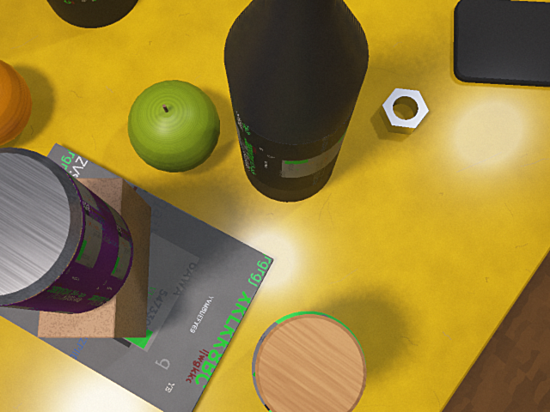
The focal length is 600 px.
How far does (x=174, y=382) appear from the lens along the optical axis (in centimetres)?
44.6

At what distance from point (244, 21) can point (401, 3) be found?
0.283m

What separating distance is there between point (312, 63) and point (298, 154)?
0.092m

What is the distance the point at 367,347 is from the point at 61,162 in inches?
11.28

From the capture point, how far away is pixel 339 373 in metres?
0.321

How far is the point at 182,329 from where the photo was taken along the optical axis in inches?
17.89

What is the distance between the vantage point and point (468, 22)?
51.1 centimetres

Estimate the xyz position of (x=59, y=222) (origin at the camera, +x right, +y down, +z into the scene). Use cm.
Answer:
(-9.7, 0.8, 26.5)

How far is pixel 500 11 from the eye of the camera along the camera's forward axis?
51.3 cm

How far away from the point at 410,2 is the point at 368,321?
0.912ft

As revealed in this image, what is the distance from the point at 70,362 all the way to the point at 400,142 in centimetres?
31.8

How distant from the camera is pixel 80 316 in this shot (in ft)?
1.196

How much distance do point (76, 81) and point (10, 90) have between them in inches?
2.73

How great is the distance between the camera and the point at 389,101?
48.7 centimetres

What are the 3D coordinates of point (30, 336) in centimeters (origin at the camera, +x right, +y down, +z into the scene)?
(-19.3, 10.3, 46.4)

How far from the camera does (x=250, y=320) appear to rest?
0.466 meters

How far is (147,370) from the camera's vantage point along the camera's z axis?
0.448m

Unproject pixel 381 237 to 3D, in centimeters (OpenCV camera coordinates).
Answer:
(8.6, 2.5, 48.0)
